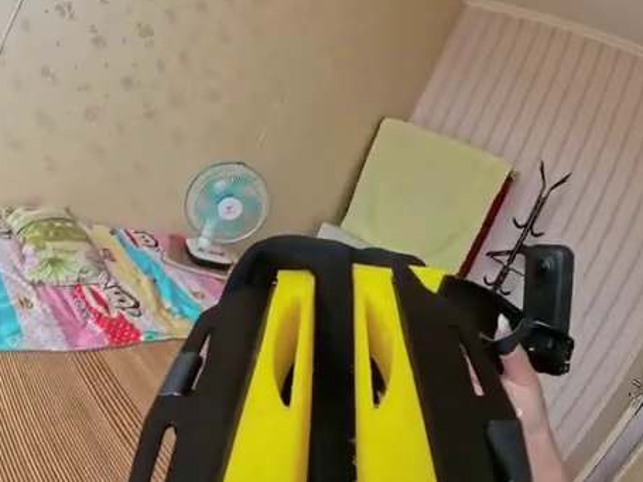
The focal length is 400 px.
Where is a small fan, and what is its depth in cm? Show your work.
Location: (226, 205)
Opposite edges: (185, 214), (267, 214)
Span in the image = 267 − 185 = 82 px
Real span ≈ 42.0 cm
Distance = focal length × real span / span in the image = 400 × 42.0 / 82 = 204.9 cm
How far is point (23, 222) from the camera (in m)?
1.237
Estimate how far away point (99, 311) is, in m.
1.156
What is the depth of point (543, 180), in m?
2.608
